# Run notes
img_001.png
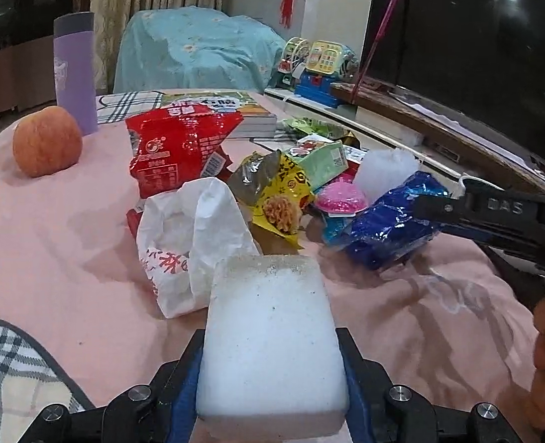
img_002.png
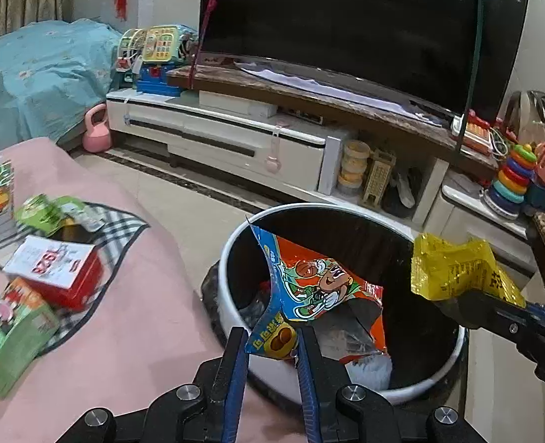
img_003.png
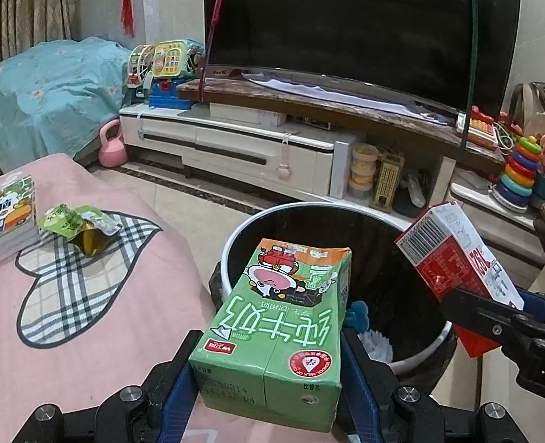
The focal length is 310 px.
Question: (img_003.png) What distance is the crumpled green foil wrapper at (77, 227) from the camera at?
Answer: The crumpled green foil wrapper at (77, 227) appears at a camera distance of 27.0 cm.

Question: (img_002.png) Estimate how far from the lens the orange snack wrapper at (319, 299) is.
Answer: Measured from the camera, the orange snack wrapper at (319, 299) is 12.5 cm away.

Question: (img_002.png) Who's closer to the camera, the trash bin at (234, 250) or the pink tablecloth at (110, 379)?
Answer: Looking at the trash bin at (234, 250) and the pink tablecloth at (110, 379), the camera sits closer to the pink tablecloth.

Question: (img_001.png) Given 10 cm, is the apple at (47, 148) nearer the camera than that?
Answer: No.

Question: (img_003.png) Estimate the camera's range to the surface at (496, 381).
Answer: The estimated depth of the surface at (496, 381) from the camera is 52.3 cm.

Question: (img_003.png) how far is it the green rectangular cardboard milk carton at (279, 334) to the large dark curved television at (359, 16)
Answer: Going straight from the green rectangular cardboard milk carton at (279, 334) to the large dark curved television at (359, 16) covers 114.6 cm.

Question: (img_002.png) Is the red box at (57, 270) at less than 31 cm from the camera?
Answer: Yes.

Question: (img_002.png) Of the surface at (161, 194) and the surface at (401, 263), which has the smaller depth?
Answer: Weighing the surface at (161, 194) against the surface at (401, 263) for camera distance, the nearer is the surface at (401, 263).

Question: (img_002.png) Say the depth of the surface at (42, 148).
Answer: The camera depth at the surface at (42, 148) is 42.7 cm.

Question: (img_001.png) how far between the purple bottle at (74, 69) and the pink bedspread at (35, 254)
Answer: A straight line from the purple bottle at (74, 69) to the pink bedspread at (35, 254) would be 29.7 cm long.

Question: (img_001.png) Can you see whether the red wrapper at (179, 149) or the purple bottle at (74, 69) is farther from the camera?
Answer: From the camera's viewpoint, the farther of the red wrapper at (179, 149) and the purple bottle at (74, 69) is the purple bottle.

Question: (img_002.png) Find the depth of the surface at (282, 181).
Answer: Looking through the camera, the surface at (282, 181) is about 112.5 cm away.

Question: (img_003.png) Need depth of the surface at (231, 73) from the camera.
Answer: The range from the camera to the surface at (231, 73) is 132.5 cm.

